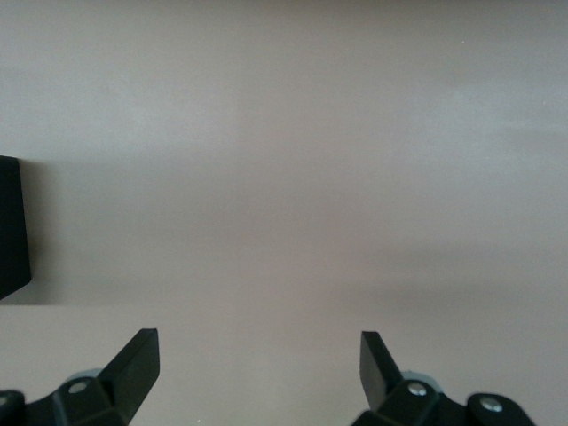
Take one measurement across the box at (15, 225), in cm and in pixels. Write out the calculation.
Actual size ~ 21.9 cm
Endpoints: (15, 158), (15, 291)
Size in the image = 291 - 158 = 133 px
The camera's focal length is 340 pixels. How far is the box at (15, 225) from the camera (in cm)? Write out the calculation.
Distance from the camera = focal length * actual size / size in the image = 340 * 21.9 / 133 = 56.0 cm
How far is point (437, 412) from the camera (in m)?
0.098
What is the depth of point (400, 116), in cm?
56.9
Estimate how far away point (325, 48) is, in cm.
55.4
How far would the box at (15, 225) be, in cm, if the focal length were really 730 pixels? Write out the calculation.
Distance from the camera = focal length * actual size / size in the image = 730 * 21.9 / 133 = 120.2 cm
